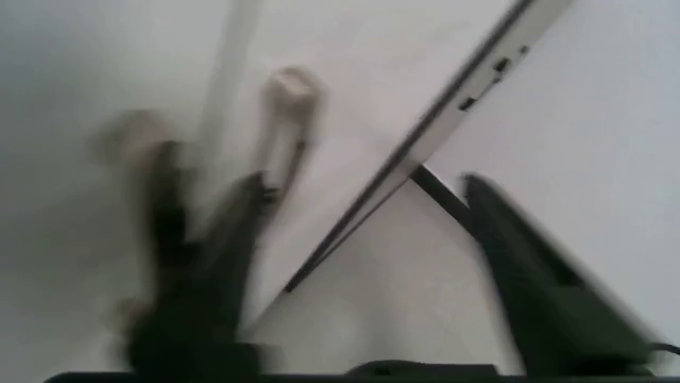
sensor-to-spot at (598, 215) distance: 102 centimeters
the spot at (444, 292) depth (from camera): 101 centimeters
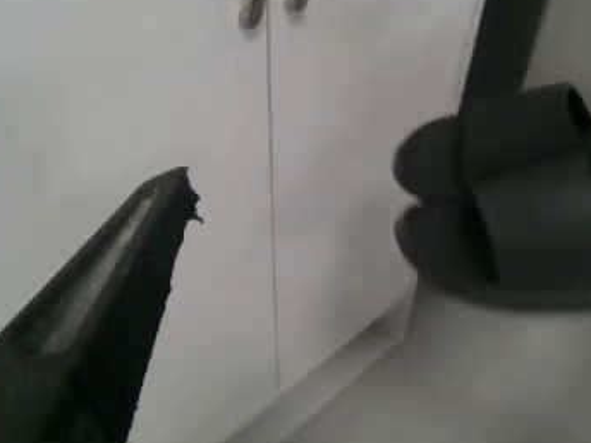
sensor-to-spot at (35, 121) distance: 22 centimeters
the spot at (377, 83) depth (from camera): 37 centimeters
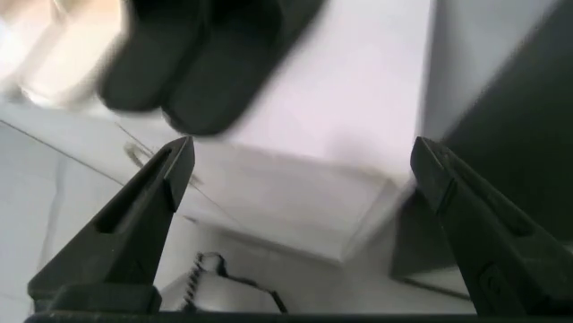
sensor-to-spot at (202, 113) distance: 29 centimeters
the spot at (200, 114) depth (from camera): 29 centimeters
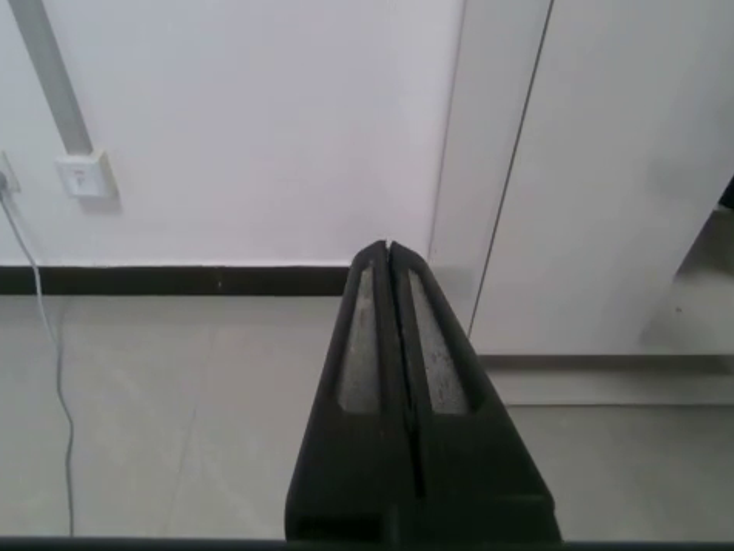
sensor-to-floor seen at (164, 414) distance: 68 centimeters
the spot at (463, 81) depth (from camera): 58 centimeters
